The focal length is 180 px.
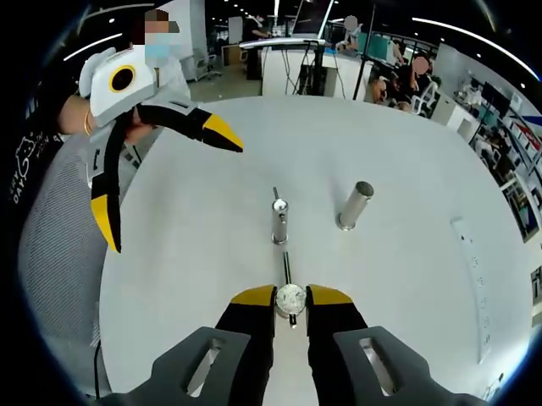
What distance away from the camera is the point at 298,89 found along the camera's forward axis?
1687 mm

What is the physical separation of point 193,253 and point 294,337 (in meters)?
0.139

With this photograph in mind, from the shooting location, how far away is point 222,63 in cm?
319.1

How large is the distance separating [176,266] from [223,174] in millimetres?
144

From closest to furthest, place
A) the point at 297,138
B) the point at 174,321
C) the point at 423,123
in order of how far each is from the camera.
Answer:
the point at 174,321 < the point at 297,138 < the point at 423,123

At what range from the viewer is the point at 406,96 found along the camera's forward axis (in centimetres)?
140.0

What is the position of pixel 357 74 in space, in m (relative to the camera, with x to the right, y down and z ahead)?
(0.781, -1.377, 1.385)

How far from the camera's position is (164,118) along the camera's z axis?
0.145 m

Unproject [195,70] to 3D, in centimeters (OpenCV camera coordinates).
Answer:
(-182.8, -283.0, 259.8)

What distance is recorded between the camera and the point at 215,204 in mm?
220

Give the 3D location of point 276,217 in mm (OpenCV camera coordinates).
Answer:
(-5, 9, 148)

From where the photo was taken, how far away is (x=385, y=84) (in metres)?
1.456

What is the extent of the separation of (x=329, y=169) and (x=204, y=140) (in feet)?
0.597

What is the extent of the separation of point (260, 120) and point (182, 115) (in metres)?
0.230

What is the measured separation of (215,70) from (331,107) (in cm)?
434.5

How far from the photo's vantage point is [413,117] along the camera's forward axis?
18.16 inches

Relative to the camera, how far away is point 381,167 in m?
0.274

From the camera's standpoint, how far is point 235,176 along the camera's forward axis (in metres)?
0.249

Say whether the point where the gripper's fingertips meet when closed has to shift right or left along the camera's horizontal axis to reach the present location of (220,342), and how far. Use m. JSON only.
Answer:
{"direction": "left", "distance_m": 0.027}

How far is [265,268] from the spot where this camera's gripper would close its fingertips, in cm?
5.5

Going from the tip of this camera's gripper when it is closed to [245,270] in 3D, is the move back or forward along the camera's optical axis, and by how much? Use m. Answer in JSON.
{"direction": "forward", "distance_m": 0.048}

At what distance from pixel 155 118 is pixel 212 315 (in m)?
0.216

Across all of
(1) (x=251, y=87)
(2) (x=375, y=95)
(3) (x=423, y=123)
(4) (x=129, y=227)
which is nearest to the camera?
(4) (x=129, y=227)

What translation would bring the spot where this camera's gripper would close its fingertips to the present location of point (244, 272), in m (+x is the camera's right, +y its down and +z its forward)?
(-0.044, 0.006, 0.047)

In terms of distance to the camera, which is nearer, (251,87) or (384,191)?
(384,191)

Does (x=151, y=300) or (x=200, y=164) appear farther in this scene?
(x=200, y=164)

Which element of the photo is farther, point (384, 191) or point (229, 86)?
point (229, 86)
